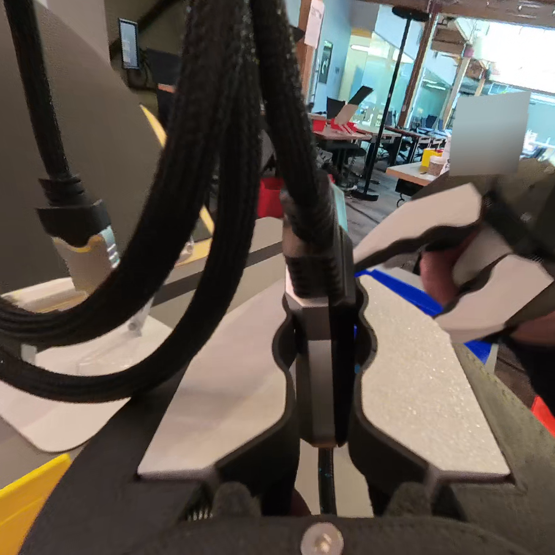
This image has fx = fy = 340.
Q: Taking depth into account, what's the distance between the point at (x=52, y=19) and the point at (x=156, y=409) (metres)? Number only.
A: 0.652
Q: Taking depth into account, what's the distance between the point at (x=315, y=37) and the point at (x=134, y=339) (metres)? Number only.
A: 4.962
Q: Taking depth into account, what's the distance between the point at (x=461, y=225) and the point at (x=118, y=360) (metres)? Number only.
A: 0.476
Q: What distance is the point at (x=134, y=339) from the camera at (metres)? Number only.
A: 0.550
